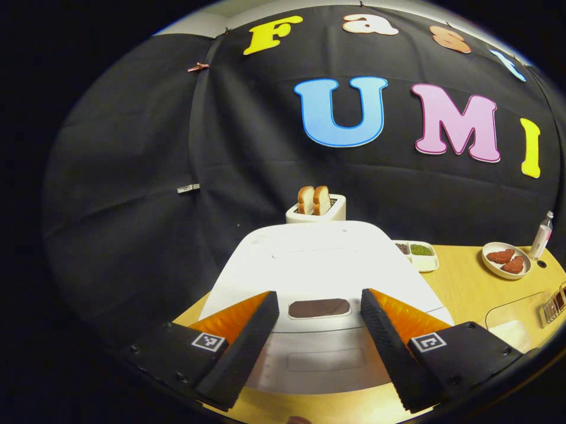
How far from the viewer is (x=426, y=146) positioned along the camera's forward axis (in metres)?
0.428

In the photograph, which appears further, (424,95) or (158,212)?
(158,212)

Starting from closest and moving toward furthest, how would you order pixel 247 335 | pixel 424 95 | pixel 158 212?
pixel 247 335 < pixel 424 95 < pixel 158 212

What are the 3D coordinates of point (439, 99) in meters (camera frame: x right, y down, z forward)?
(0.468, -0.428, 0.333)

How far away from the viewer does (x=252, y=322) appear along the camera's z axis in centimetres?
10.1

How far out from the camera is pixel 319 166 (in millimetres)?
622

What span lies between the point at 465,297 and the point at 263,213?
0.767 metres

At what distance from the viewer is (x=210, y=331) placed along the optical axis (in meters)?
0.085

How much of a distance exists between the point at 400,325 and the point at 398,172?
57.3 centimetres

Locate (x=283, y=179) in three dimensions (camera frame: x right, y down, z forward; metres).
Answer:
(0.001, -0.135, 0.692)

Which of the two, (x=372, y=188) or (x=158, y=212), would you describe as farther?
(x=158, y=212)

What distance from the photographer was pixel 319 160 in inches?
24.13

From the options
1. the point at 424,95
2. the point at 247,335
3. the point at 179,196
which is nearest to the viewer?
the point at 247,335

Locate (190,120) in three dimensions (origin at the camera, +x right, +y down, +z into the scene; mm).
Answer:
(-453, -472, 700)

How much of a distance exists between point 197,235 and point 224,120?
1.918 feet

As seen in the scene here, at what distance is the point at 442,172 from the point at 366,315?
585mm

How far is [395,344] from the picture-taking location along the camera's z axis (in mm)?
60

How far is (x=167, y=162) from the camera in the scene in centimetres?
66.5

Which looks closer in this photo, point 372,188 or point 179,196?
point 372,188

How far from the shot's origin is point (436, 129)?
1.271 feet

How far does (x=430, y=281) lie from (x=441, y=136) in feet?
1.632

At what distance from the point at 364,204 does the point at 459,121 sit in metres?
0.494

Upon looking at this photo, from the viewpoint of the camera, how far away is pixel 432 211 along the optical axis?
1.584 feet
